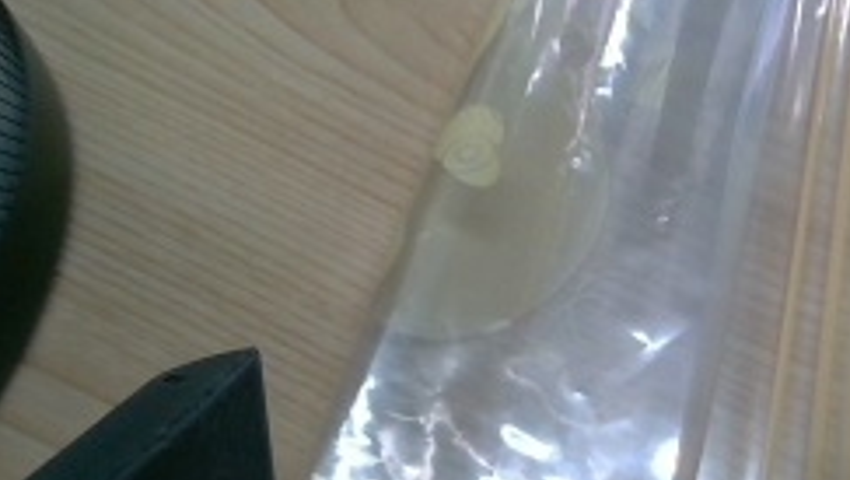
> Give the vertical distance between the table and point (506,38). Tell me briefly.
Measured up from the table, point (506,38) is at 0.0 inches.
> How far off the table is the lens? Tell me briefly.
The camera is 4.6 inches above the table.
